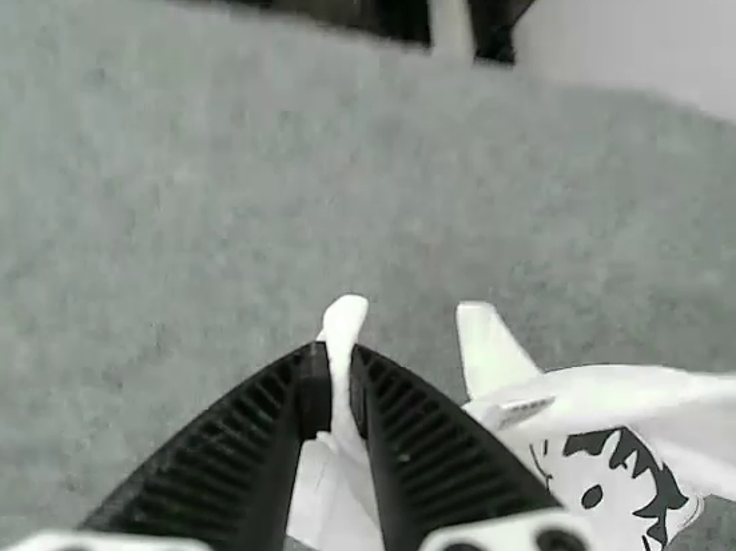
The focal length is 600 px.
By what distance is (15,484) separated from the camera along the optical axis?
29.8 centimetres

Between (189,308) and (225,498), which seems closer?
(225,498)

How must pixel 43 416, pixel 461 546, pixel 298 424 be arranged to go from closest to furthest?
pixel 461 546
pixel 298 424
pixel 43 416

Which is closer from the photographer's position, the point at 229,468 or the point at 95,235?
the point at 229,468

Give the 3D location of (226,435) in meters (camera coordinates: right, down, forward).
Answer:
(-0.024, 0.027, 0.102)

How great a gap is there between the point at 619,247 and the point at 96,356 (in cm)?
35.9

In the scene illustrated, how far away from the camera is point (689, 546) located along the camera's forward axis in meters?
0.363

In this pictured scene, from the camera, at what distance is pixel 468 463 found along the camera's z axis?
94mm

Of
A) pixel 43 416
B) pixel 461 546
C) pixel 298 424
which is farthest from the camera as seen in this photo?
pixel 43 416

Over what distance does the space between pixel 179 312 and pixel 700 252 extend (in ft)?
1.265

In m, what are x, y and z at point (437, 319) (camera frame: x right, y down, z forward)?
(0.044, 0.028, 0.385)

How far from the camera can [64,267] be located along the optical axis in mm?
333

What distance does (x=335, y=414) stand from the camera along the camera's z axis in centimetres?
12.9

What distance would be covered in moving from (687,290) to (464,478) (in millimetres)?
422

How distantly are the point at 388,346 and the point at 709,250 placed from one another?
11.08 inches

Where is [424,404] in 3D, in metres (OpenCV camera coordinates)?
(0.010, 0.023, 0.110)

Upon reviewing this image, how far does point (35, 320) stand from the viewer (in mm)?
319

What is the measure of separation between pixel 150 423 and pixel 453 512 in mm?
267

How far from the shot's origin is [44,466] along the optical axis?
301 millimetres

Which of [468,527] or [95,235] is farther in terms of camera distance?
[95,235]

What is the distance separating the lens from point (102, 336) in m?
0.326

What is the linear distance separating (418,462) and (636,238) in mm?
413

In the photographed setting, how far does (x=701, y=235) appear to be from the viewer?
18.57 inches
